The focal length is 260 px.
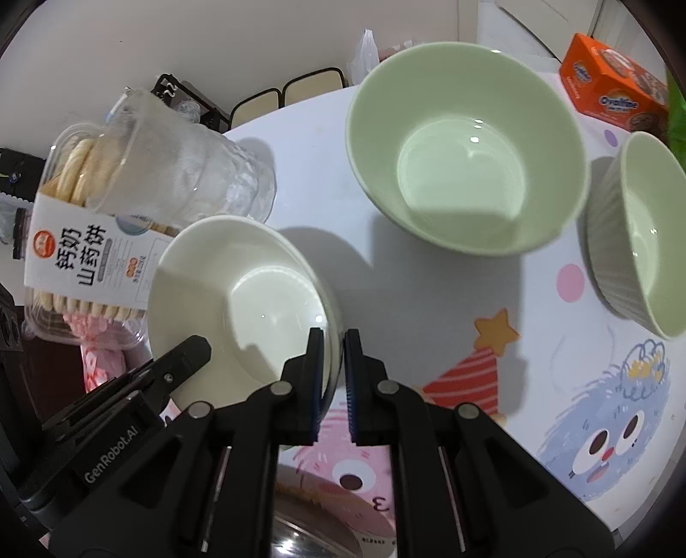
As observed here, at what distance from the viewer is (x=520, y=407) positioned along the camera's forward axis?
0.393 ft

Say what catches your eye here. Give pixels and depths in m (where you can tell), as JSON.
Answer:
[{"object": "cartoon tablecloth", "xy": [429, 301], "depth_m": 0.147}, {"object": "orange box", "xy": [613, 82]}, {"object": "clear glass jug", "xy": [185, 163]}, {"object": "large pale green bowl", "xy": [463, 163], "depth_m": 0.144}, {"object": "white deep plate", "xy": [240, 279], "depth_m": 0.158}]

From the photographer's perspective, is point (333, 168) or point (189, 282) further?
point (333, 168)

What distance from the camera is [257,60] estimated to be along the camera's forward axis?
24.10 inches

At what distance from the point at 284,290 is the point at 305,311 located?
1.8 centimetres

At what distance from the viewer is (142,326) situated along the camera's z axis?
235mm

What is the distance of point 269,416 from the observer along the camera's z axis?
6.3cm

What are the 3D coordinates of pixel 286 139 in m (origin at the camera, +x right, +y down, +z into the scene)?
(-0.036, -0.103, 0.189)

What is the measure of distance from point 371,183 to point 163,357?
0.137 meters

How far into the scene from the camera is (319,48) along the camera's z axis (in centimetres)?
59.9

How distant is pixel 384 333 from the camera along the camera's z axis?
15.5 centimetres

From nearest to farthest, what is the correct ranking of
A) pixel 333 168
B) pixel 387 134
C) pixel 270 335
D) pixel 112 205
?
1. pixel 112 205
2. pixel 387 134
3. pixel 270 335
4. pixel 333 168

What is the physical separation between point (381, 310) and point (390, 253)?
35mm

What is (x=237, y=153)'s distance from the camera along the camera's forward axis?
156mm

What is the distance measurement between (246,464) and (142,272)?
226 millimetres

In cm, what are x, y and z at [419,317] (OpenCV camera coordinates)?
(5.2, 2.8, 14.9)

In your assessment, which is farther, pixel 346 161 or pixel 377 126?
pixel 346 161

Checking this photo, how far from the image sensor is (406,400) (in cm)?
7.0
